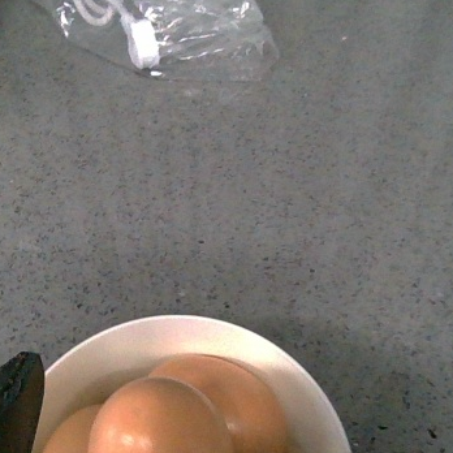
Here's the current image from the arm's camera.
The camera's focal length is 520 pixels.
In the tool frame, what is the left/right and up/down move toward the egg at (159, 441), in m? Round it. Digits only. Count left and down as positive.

0.02, 0.04

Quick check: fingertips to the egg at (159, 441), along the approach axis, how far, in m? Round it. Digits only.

0.02

